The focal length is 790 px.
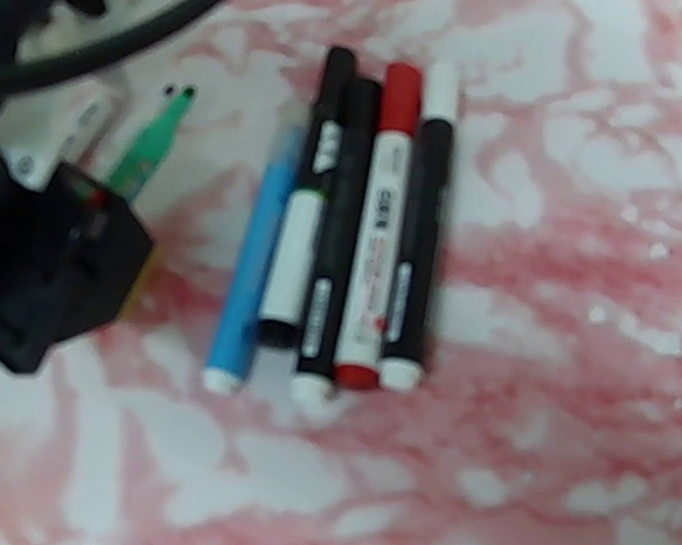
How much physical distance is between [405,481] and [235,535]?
0.066m

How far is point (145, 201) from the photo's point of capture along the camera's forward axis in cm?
35.5

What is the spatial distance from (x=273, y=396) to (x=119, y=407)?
0.219 feet

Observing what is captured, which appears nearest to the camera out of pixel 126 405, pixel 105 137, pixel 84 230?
pixel 84 230

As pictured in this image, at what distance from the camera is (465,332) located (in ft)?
0.947

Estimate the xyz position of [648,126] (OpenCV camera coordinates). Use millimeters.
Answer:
(133, -61, 307)

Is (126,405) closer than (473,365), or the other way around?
(473,365)

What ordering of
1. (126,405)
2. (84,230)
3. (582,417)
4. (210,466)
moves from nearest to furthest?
1. (84,230)
2. (582,417)
3. (210,466)
4. (126,405)

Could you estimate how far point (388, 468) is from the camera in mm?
273

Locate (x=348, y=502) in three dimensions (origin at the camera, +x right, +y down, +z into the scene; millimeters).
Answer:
(4, 81, 270)

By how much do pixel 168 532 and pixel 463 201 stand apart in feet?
0.571

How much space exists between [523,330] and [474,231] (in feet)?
0.151

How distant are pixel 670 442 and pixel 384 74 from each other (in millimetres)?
205

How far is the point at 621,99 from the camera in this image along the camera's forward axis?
317mm

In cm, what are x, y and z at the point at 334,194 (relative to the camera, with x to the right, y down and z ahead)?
(-0.2, -3.1, 31.4)

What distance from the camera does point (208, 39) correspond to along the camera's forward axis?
1.291ft

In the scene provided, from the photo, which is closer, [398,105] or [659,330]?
[659,330]

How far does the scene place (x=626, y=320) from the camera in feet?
0.902

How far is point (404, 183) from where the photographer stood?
30.9 cm

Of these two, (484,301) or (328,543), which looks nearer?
(328,543)

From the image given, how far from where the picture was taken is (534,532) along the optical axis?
9.82 inches

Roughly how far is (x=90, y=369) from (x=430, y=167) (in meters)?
0.165

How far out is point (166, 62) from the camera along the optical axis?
39.4 centimetres
